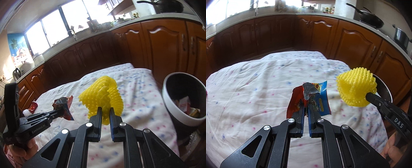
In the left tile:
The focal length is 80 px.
Let me know the depth of the point at 171,106.
(A) 10 cm
(B) 14 cm
B
Let me know the depth of the point at 91,127.
(A) 15 cm
(B) 33 cm
(C) 70 cm
(D) 7 cm
D
Let me know the depth of the point at 157,61.
(A) 94 cm
(B) 58 cm
B
